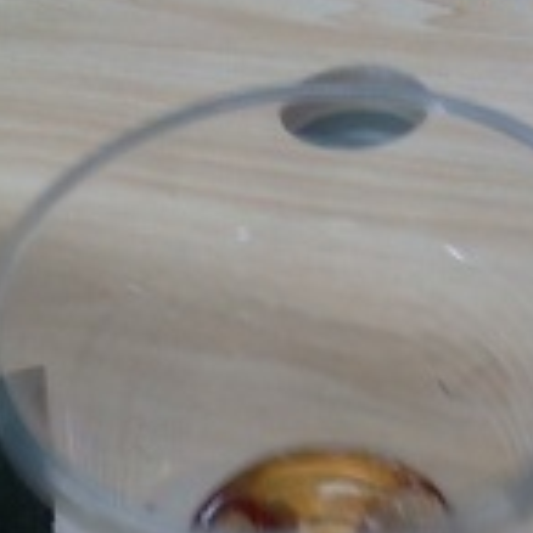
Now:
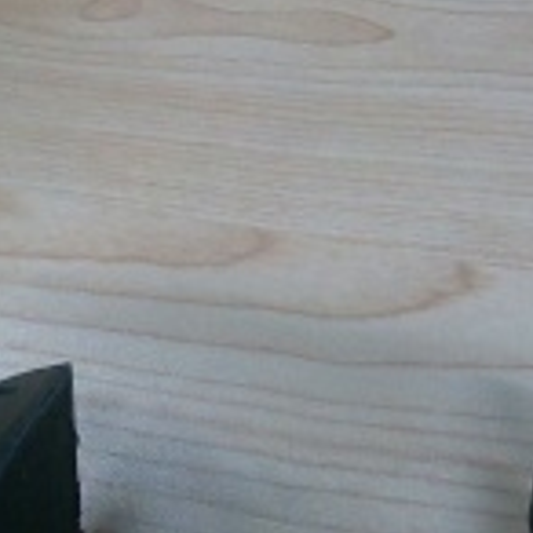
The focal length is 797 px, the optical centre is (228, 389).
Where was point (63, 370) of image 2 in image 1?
on the gripper
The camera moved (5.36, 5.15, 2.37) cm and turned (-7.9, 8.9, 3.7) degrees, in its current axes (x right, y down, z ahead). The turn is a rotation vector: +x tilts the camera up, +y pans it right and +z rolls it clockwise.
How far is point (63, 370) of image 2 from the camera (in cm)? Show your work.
Same point in image 1: it moves with the camera, so can't triangulate
Estimated depth ≈ 9.2 cm
